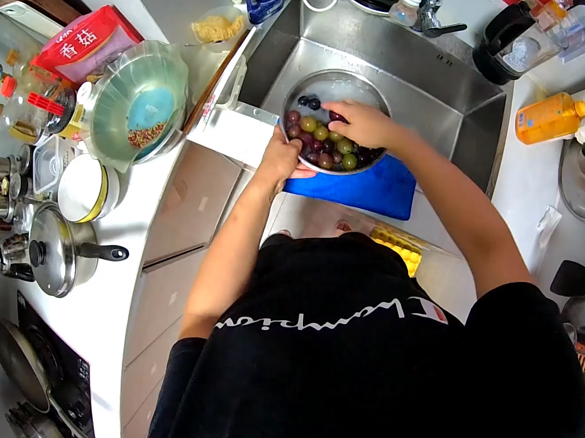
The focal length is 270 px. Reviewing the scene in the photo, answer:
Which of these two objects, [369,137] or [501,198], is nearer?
[369,137]

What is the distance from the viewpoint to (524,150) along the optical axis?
502 mm

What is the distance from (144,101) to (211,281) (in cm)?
42.2

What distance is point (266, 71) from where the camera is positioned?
0.636m

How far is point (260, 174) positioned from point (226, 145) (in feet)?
0.623

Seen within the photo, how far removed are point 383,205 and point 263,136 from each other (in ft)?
0.877

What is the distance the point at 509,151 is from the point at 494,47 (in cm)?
26.6

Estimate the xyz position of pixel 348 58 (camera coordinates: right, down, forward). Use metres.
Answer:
(0.156, -0.489, 0.716)

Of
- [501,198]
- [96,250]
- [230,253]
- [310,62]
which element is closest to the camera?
[230,253]

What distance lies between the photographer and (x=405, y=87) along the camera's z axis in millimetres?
725

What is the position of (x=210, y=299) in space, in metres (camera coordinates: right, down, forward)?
(-0.099, 0.095, 0.306)

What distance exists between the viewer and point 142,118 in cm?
47.5

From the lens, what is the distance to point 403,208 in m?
0.484

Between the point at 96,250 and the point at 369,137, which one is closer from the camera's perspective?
the point at 369,137

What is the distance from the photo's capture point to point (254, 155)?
0.515 metres

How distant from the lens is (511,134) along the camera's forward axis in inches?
19.73

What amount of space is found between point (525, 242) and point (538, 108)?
350 millimetres

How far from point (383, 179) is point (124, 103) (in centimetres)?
56.5

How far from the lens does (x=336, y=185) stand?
19.83 inches

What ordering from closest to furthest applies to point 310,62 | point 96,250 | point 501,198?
point 96,250, point 501,198, point 310,62

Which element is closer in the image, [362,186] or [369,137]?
[369,137]

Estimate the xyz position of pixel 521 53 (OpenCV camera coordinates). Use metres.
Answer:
(0.474, -0.362, 0.344)

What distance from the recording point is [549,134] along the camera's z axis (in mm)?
417
